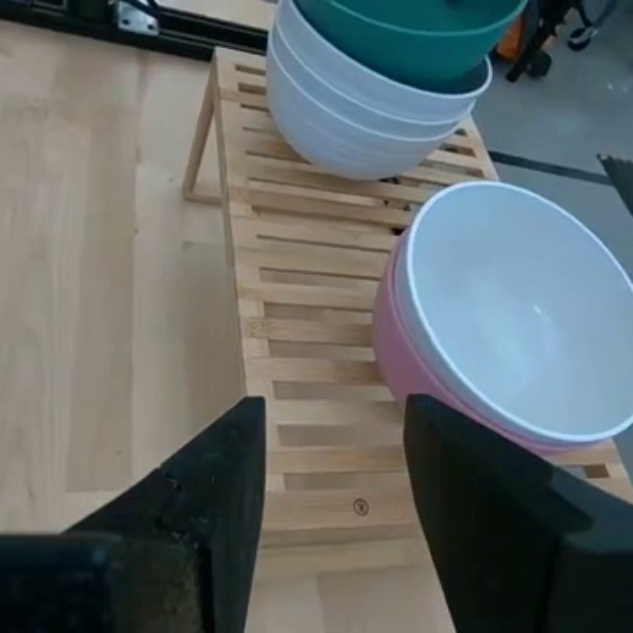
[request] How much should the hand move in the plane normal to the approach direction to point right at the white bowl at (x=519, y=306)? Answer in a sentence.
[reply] The alignment correction needed for the white bowl at (x=519, y=306) in the tool frame is 134 millimetres right and 57 millimetres down.
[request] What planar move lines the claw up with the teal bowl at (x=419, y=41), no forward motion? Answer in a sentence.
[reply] The alignment correction needed for the teal bowl at (x=419, y=41) in the gripper's frame is 66 millimetres right and 90 millimetres up.
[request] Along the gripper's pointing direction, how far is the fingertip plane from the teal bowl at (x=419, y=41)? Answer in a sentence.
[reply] The forward offset of the teal bowl at (x=419, y=41) from the gripper's fingertips along the tool axis is 250 millimetres.
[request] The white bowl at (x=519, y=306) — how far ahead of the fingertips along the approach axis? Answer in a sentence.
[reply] Only counting the approach direction, the white bowl at (x=519, y=306) is forward of the fingertip plane by 228 millimetres.
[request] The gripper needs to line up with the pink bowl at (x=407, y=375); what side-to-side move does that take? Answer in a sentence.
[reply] I need to move sideways to line up with the pink bowl at (x=407, y=375), and the move is 53 millimetres right.
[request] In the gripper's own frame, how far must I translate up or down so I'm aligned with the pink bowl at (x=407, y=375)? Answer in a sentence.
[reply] The gripper's vertical error to the pink bowl at (x=407, y=375), expressed in its own frame, is 70 millimetres down.
